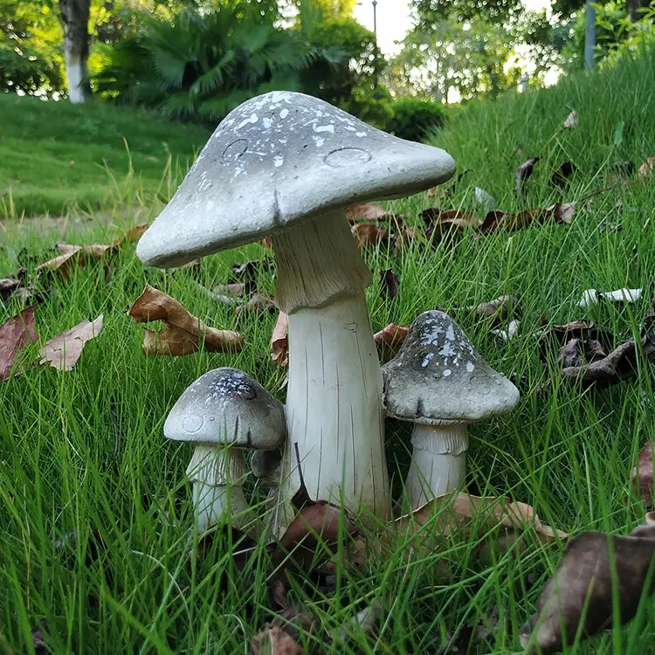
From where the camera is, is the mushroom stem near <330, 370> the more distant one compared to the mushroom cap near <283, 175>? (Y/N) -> Y.
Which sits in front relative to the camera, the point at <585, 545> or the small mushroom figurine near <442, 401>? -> point at <585, 545>
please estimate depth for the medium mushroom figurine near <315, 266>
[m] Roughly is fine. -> 0.60
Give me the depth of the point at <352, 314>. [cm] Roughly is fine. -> 62
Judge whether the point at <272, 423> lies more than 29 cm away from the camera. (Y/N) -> Y.
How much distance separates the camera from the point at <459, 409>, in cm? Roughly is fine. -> 59
